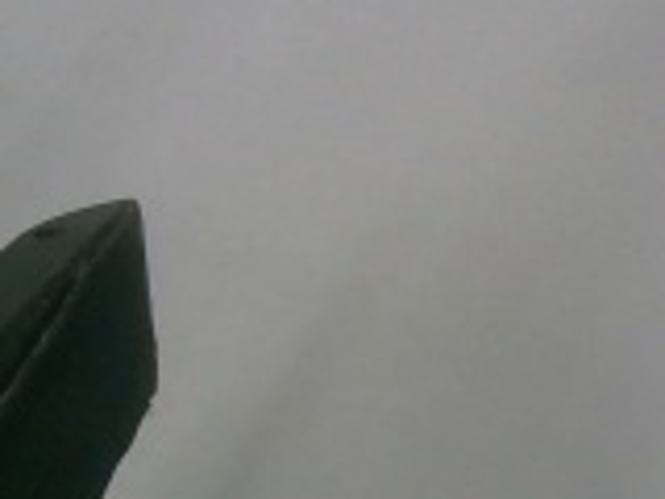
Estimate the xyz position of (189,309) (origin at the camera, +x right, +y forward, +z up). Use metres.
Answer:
(-0.037, 0.243, -0.015)

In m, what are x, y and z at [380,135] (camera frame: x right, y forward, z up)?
(0.015, 0.268, 0.034)

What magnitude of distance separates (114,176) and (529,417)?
13.3cm

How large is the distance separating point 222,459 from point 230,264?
5.1 cm

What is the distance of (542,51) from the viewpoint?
0.288m

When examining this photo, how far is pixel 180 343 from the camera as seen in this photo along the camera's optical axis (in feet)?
0.791

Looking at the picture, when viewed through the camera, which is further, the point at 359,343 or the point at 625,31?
the point at 625,31

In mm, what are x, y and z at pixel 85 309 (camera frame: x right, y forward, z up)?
(-22, 84, -5)

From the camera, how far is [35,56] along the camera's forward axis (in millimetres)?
251

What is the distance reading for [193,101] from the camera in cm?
25.8

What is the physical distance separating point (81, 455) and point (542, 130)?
0.729 feet

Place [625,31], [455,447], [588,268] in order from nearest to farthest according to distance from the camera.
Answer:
[455,447]
[588,268]
[625,31]

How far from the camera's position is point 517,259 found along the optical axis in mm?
268

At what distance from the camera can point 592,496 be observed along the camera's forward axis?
0.838ft

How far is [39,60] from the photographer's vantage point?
9.88 inches

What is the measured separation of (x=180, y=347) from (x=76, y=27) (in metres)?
0.094

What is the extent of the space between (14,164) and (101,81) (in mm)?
33

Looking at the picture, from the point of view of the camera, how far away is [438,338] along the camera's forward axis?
10.10 inches

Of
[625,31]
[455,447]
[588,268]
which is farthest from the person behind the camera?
[625,31]

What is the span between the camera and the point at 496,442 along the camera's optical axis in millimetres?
253

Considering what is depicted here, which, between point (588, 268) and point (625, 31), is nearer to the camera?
point (588, 268)
